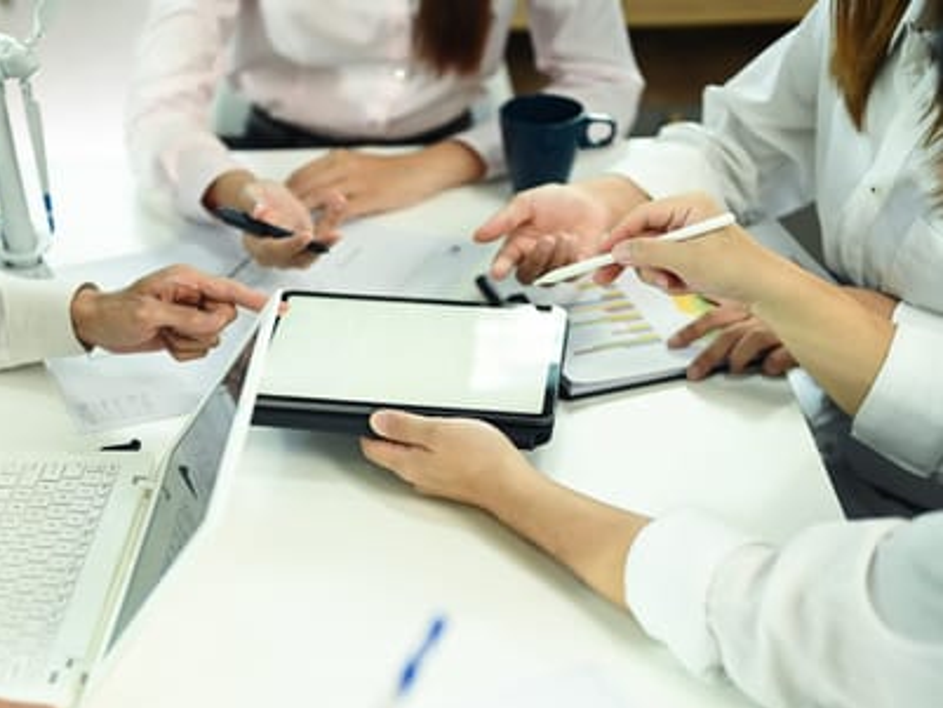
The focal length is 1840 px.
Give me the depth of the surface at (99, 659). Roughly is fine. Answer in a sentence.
The distance between the camera and the surface at (99, 659) comes out to 1.4m.
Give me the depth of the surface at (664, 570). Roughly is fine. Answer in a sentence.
The distance between the camera and the surface at (664, 570) comes out to 1.4m.
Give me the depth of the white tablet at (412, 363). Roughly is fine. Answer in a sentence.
The distance between the camera and the white tablet at (412, 363) comes out to 1.6m.
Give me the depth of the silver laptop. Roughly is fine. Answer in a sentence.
The distance between the camera and the silver laptop comes out to 1.5m.
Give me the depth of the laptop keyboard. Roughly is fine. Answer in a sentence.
The distance between the camera and the laptop keyboard comes out to 1.4m.
